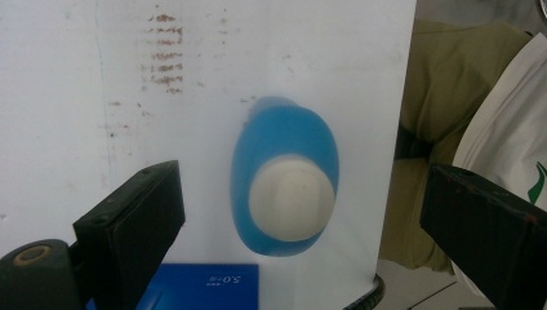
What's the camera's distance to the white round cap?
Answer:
96 millimetres
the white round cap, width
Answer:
31 millimetres
